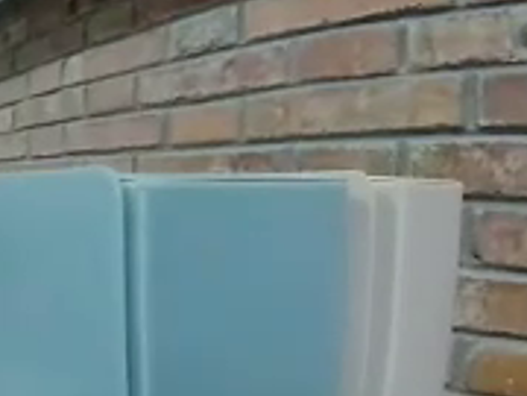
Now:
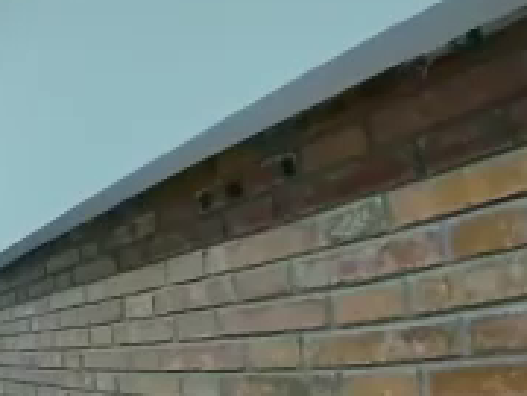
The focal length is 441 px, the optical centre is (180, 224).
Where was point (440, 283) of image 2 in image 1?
[278, 106]
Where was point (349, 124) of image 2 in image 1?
out of view
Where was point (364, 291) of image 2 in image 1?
[201, 110]
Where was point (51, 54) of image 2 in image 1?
out of view
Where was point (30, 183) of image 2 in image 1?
out of view
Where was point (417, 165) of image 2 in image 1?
out of view
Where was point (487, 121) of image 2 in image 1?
out of view
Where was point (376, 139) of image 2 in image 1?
out of view
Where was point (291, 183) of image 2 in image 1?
out of view
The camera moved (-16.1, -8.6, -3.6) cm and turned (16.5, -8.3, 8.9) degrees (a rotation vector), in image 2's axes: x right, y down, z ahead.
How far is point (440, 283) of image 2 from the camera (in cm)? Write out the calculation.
In image 1: (278, 106)
Lens distortion: too large to triangulate
Depth by eye: about 50.6 cm
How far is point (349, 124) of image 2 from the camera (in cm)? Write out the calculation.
In image 1: out of view, so can't triangulate
Depth by eye: about 60.9 cm
